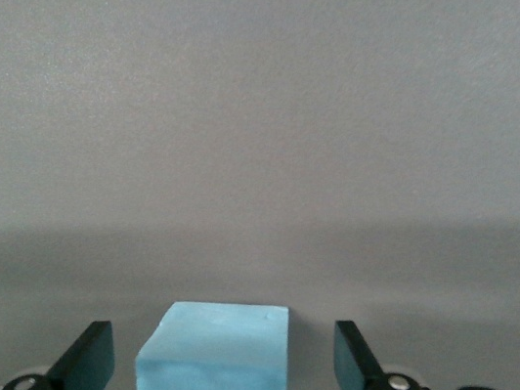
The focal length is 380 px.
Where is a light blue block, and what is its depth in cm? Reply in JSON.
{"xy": [211, 366], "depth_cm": 14.6}
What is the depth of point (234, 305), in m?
0.202
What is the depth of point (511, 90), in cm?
18.1
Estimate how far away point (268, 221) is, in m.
0.197
